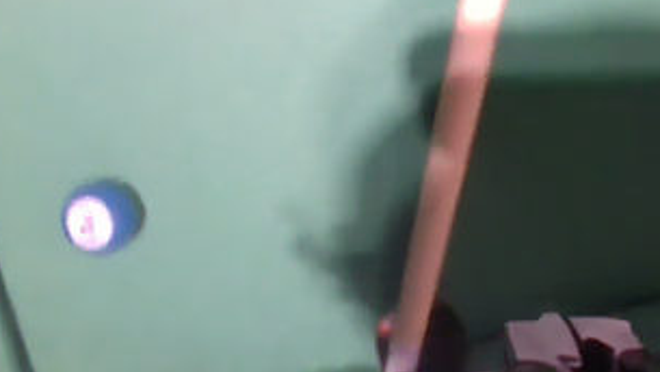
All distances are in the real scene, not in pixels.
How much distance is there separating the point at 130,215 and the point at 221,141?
0.04 meters

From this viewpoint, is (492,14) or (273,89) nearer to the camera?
(492,14)

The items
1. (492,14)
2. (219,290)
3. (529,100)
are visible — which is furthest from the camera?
(219,290)

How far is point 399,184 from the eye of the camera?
363 millimetres

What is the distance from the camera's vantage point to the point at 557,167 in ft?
1.17

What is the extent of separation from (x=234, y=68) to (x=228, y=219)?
0.187 feet

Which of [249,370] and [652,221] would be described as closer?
[652,221]

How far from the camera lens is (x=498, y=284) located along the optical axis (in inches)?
14.62

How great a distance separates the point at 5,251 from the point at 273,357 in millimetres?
107

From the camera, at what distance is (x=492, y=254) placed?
36.8 cm

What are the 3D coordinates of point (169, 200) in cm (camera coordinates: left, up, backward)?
(5.9, -0.5, -36.7)

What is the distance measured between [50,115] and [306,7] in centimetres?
10.0

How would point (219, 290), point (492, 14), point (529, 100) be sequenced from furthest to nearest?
1. point (219, 290)
2. point (529, 100)
3. point (492, 14)

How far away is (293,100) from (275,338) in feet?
0.31

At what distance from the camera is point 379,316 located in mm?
378

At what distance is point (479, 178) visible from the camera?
36.0 cm

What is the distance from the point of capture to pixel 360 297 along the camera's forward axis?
1.232 ft

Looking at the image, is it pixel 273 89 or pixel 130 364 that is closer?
pixel 273 89

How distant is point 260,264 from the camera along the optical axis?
373 millimetres

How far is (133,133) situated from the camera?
36.0 centimetres

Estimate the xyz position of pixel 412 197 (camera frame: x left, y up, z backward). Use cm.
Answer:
(-3.1, -0.4, -36.4)

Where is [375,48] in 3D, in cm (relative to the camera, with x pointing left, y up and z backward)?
(-1.6, 4.9, -34.9)
